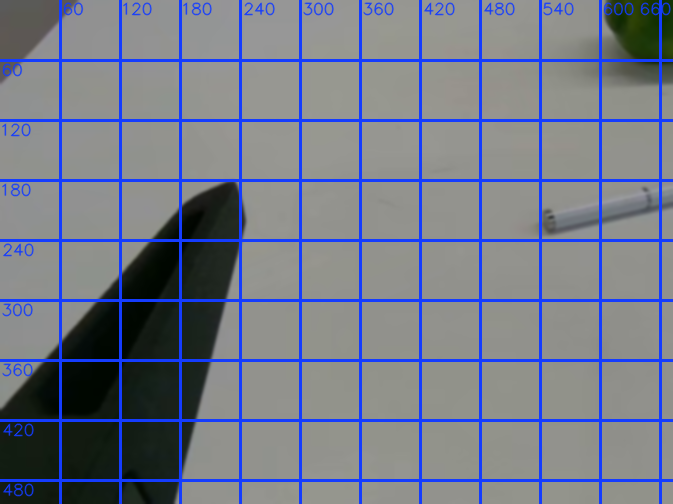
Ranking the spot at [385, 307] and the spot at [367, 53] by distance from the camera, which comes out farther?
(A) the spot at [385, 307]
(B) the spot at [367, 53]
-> B
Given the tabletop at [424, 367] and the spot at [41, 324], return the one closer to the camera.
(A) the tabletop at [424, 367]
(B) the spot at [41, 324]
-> A
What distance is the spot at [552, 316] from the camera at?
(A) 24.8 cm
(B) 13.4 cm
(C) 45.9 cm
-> A
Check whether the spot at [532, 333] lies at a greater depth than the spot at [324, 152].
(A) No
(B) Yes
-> A
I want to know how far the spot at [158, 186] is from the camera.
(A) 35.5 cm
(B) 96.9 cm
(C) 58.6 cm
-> A
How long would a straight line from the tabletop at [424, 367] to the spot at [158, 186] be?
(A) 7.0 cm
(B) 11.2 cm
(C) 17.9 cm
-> C
